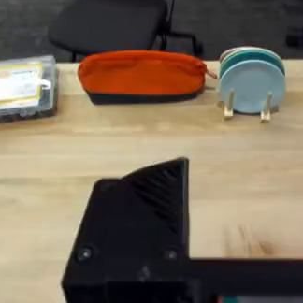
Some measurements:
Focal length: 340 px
please estimate depth for the orange pouch located at <143, 74>
Answer: Roughly 62 centimetres.
What's the real length of the orange pouch located at <143, 74>, longest dimension?
Answer: Roughly 23 centimetres.
